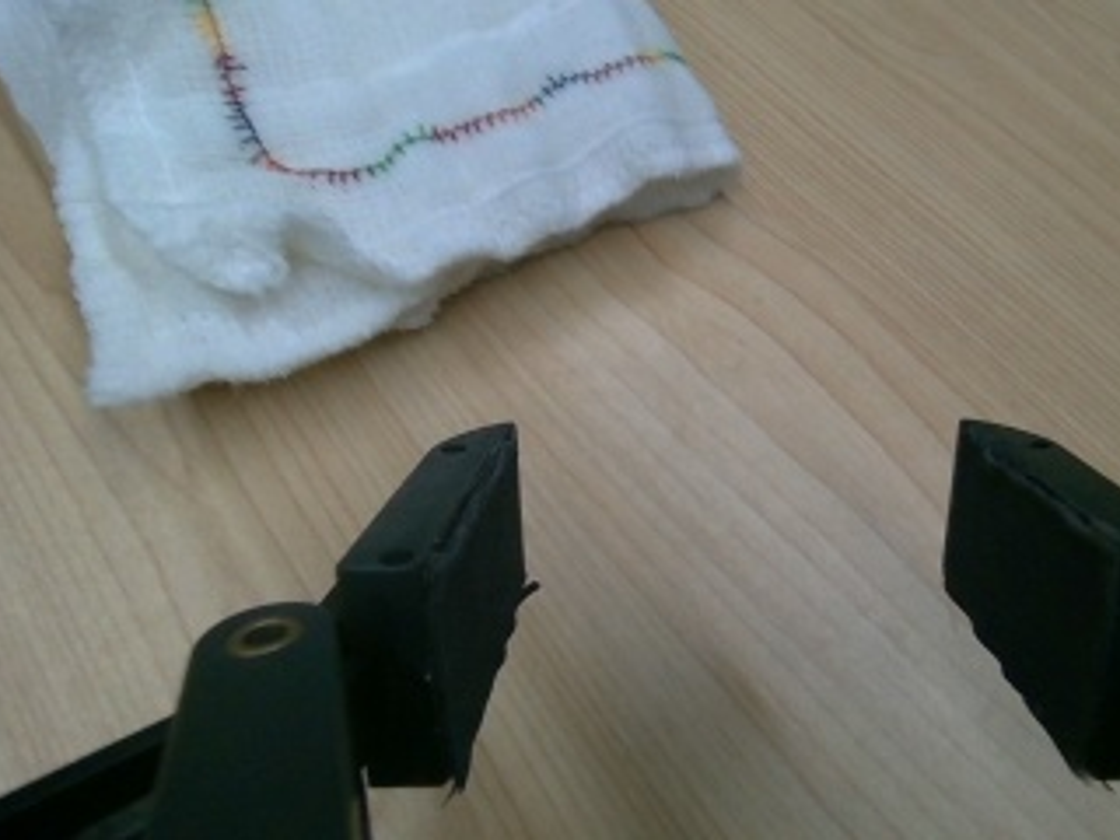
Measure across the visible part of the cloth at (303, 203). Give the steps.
True size ≈ 13.0 cm
Edges: (57, 203), (694, 203)
Apparent size = 694 − 57 = 637 px
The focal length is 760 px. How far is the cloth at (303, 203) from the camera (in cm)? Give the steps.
Distance from the camera = focal length × true size / apparent size = 760 × 13.0 / 637 = 15.5 cm
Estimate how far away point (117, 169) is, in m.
0.14
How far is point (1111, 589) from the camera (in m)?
0.07
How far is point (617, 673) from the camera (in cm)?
13.4
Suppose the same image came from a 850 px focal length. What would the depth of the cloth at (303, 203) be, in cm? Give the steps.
Distance from the camera = focal length × true size / apparent size = 850 × 13.0 / 637 = 17.3 cm
